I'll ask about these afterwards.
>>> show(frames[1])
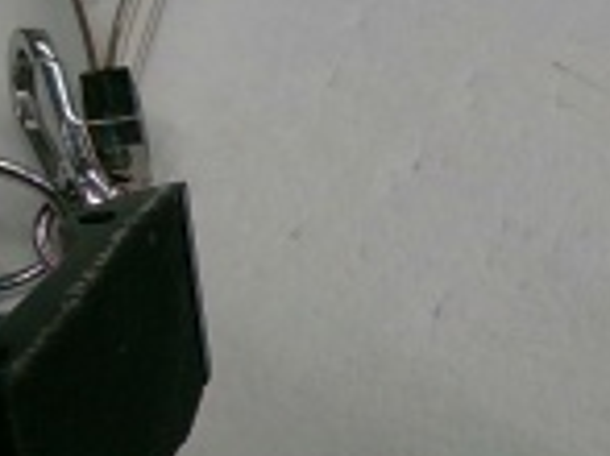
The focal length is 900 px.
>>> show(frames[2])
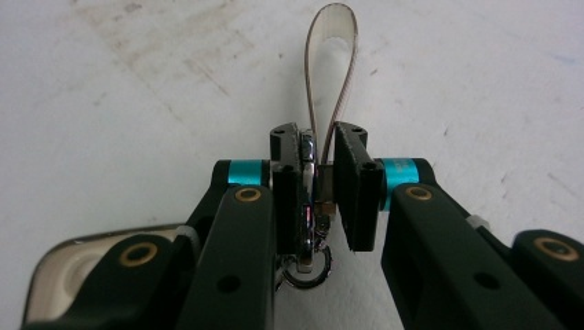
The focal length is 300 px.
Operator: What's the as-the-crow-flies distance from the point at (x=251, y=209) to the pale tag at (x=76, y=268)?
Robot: 7 cm.
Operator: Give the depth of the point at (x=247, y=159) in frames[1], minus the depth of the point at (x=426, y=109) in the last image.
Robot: 4 cm.
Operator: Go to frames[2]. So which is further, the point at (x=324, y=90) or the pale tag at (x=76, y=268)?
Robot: The point at (x=324, y=90).
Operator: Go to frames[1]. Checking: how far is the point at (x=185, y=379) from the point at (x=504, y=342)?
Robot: 6 cm.
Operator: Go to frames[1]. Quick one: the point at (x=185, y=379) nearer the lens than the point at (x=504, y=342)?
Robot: Yes.
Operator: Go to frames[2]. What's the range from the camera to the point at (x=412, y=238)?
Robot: 6 cm.
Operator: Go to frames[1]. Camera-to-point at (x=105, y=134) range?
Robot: 16 cm.
